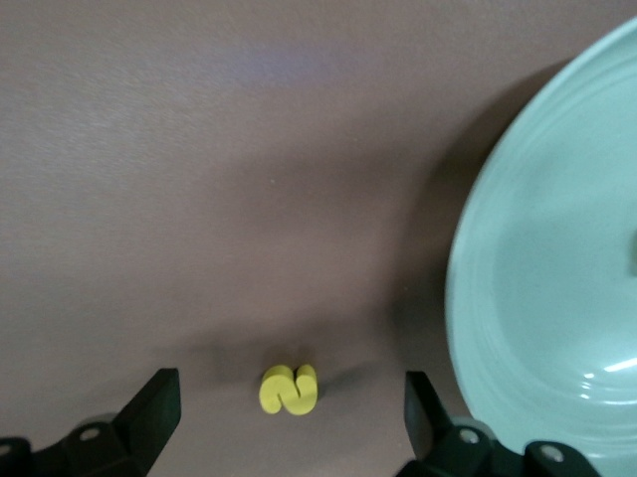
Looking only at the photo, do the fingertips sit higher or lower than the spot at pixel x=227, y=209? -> Lower.
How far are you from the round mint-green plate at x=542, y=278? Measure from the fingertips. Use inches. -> 4.4 in.
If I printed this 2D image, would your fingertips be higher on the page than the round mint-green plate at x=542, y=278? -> No.
